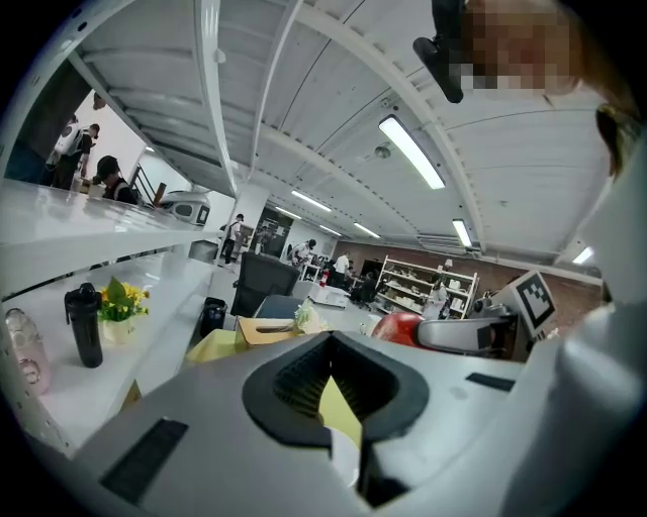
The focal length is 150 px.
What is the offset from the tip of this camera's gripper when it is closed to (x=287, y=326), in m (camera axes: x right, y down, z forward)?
(-0.135, 0.174, 0.362)

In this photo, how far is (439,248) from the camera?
13.172ft

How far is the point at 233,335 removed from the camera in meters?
0.445

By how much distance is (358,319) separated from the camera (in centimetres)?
350.4

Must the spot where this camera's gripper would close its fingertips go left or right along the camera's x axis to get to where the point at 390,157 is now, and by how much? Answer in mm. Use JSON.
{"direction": "right", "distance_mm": 976}

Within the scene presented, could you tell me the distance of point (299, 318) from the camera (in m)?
0.439

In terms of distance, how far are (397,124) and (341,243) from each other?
5022 mm

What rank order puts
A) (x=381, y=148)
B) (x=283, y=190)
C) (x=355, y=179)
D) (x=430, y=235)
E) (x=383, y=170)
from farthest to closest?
(x=283, y=190) → (x=430, y=235) → (x=355, y=179) → (x=383, y=170) → (x=381, y=148)

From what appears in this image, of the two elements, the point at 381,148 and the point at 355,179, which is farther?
the point at 355,179

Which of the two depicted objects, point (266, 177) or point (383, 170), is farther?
point (266, 177)

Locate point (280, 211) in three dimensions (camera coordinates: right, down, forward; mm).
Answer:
(-1501, -1533, 4813)

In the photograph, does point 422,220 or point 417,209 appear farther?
point 422,220

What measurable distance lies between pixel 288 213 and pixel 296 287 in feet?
12.213

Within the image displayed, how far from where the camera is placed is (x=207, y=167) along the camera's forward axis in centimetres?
76.2

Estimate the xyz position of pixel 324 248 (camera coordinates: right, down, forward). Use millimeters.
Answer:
(-73, -313, 5282)

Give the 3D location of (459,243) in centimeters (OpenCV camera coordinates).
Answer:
(362.5, -38.3, 338.3)

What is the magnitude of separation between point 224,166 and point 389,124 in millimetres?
1465

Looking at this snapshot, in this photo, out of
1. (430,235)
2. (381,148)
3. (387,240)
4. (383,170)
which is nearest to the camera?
(381,148)

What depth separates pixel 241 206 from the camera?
14.902ft

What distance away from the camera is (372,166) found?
236.9 cm

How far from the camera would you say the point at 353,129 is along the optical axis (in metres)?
1.715

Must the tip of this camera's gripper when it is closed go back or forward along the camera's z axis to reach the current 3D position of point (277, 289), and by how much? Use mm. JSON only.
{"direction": "forward", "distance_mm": 1137}

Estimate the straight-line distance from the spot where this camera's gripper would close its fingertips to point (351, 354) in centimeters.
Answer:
2.8

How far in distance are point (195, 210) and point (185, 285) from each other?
1.740ft

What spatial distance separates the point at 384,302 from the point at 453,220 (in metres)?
3.448

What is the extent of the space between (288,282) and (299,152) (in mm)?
2273

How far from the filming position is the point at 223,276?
2958 millimetres
